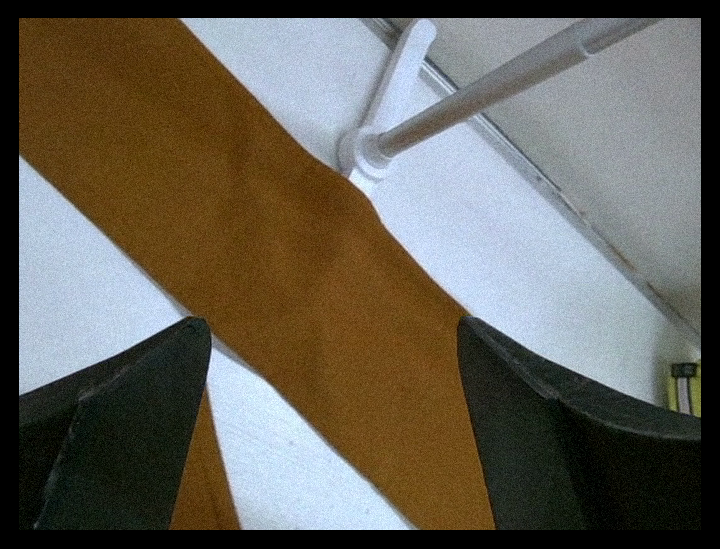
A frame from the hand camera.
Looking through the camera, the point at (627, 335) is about 722 mm away.
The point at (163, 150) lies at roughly 413 mm from the camera.
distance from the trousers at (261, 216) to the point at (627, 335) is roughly 574 mm
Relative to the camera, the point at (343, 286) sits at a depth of 468 mm.
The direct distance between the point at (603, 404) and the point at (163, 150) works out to 411 mm.
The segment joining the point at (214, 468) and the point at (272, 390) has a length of 79 mm.
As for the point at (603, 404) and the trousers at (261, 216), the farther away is the trousers at (261, 216).
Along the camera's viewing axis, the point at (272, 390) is 438 mm out.
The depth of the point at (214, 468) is 401 mm.
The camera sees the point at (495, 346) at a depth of 115 mm.
